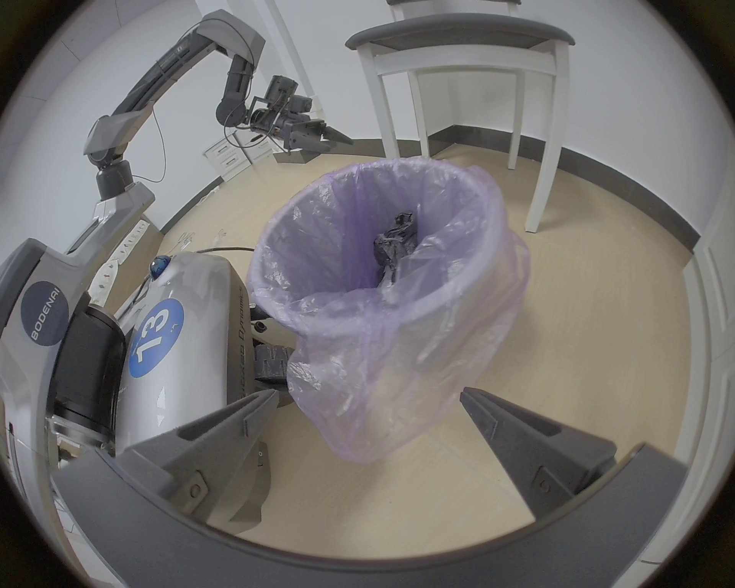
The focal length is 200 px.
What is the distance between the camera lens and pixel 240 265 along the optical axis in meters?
0.625

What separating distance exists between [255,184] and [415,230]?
4.870ft

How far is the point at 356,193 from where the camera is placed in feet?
0.819

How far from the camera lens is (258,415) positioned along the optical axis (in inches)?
2.77

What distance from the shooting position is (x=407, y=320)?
10.5cm

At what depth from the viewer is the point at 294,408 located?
32.1 cm

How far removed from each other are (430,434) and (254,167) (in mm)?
2423

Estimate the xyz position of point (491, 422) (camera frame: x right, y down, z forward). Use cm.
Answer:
(5.0, 5.1, 6.3)

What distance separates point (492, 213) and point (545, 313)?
0.301m

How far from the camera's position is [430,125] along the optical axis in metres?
0.606

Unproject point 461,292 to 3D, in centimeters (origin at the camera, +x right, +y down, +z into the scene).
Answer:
(5.2, -0.1, 10.3)

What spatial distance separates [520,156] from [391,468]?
42.86 inches

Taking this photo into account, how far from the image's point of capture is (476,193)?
14.5 cm

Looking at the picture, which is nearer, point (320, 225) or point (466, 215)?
point (466, 215)

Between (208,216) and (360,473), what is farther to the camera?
(208,216)

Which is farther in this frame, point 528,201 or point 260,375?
point 528,201

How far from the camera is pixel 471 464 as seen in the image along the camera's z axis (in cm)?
20.7

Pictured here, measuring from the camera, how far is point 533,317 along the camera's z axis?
29.0cm

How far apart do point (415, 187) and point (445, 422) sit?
325 mm

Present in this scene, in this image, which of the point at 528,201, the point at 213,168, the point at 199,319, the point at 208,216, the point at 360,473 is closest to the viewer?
the point at 199,319

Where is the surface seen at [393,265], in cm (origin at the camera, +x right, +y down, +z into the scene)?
(3.7, -3.9, 27.2)

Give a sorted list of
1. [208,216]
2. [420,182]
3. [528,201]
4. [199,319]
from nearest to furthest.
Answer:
[199,319] < [420,182] < [528,201] < [208,216]

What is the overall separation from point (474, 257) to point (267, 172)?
1.751 meters
